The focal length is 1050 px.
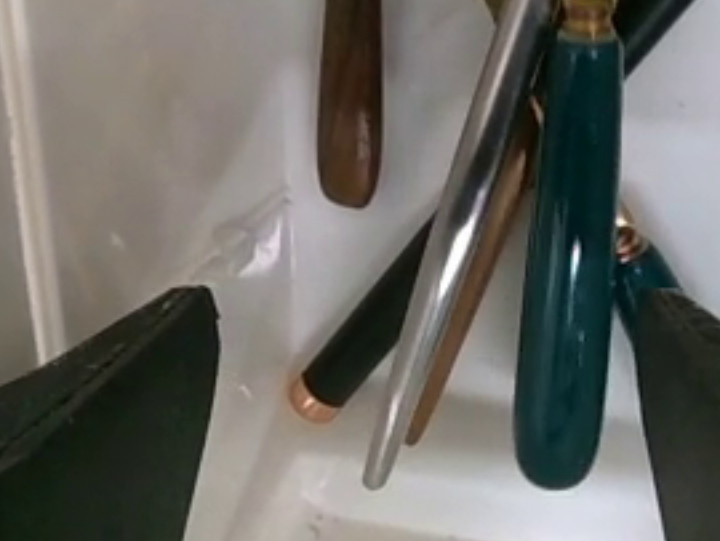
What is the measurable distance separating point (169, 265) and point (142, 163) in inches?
0.76

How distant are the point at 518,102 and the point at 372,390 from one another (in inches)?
3.07

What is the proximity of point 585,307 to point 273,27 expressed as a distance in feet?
0.244

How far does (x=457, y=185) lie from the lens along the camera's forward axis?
0.565 feet

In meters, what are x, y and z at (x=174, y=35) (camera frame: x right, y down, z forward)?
(-0.028, -0.035, 0.158)

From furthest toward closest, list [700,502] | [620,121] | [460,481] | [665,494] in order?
[460,481], [620,121], [665,494], [700,502]

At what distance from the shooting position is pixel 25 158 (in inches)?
5.17

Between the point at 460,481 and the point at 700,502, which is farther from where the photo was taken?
the point at 460,481

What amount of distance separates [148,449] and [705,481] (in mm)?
63

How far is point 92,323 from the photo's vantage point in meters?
0.151

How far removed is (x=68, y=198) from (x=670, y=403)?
0.267ft

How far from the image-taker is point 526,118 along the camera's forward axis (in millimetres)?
165

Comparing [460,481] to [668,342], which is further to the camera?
[460,481]

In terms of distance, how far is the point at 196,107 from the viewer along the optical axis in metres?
0.168

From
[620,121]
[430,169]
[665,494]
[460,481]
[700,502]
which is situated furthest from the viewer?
[460,481]

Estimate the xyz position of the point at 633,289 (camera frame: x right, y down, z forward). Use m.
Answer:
(0.047, 0.003, 0.177)

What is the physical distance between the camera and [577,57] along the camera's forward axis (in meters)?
0.153

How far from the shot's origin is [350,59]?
180 millimetres

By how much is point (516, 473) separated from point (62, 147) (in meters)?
0.119

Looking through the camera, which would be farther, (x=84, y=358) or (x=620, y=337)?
(x=620, y=337)

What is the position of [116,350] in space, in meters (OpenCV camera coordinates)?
(-0.027, 0.009, 0.120)

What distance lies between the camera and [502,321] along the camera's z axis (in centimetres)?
20.0

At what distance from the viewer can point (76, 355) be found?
0.119 m
